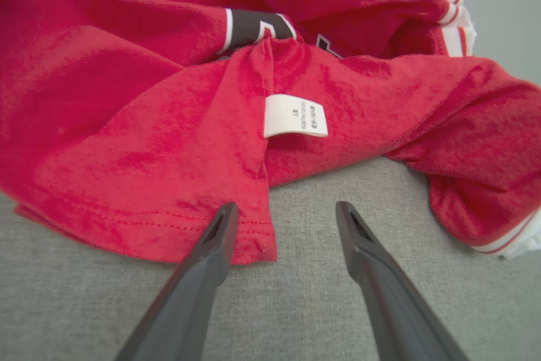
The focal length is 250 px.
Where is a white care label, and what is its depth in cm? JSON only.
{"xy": [294, 114], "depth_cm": 11.9}
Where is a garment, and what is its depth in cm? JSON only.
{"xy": [98, 123], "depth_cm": 11.4}
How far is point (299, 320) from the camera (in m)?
0.12
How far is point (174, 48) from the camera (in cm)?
12.9
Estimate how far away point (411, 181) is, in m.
0.18
